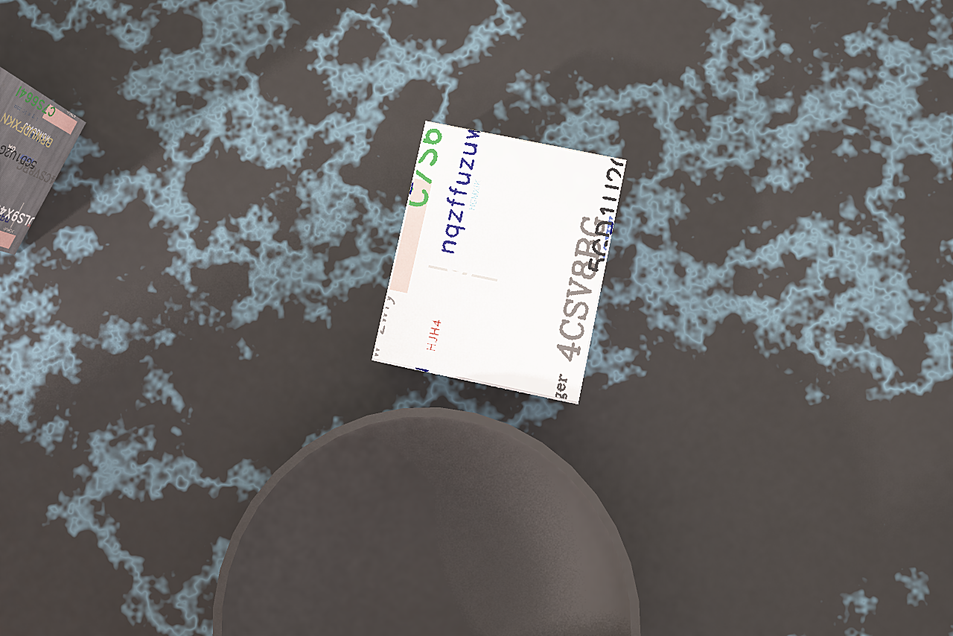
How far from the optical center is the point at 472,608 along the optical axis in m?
0.27

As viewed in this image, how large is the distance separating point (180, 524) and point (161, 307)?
0.08 m

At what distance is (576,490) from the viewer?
0.792 feet

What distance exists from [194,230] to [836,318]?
251 mm

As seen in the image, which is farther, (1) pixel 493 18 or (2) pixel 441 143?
(1) pixel 493 18

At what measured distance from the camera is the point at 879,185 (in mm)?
280

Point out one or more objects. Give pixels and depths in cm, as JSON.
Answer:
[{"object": "box", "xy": [500, 262], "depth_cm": 25.4}]

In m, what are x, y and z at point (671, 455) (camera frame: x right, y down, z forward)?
(0.073, 0.052, 0.272)

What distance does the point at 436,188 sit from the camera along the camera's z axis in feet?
0.84

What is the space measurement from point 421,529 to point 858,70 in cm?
24.5

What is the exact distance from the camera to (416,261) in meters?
0.26

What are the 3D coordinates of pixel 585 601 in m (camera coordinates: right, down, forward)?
(0.038, 0.099, 0.254)

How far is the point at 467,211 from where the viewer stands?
0.26 metres

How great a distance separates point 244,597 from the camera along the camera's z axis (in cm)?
24.7

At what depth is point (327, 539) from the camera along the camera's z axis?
0.27 metres

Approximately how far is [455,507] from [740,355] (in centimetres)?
12.2

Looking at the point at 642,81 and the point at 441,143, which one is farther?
the point at 642,81

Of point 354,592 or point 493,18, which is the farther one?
point 493,18
